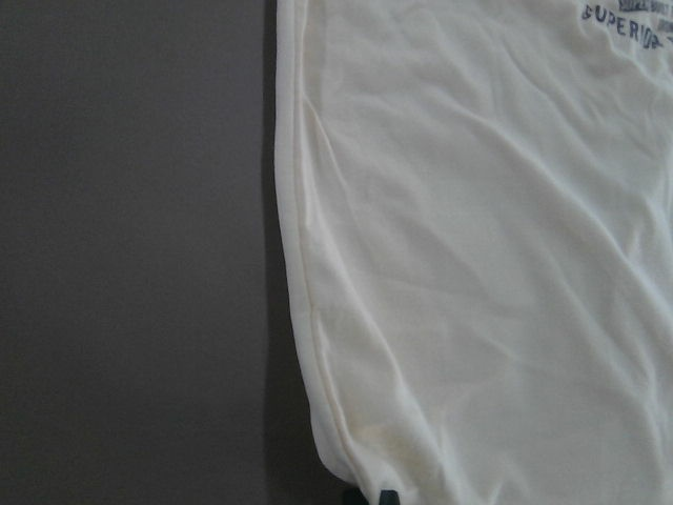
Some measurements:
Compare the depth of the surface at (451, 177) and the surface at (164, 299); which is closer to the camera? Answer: the surface at (164, 299)
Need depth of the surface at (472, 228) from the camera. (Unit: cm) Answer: around 20.1 cm
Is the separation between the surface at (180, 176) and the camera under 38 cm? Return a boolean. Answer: true
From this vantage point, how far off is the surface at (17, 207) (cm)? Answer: around 16.6 cm
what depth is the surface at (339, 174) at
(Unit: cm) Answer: around 19.3 cm
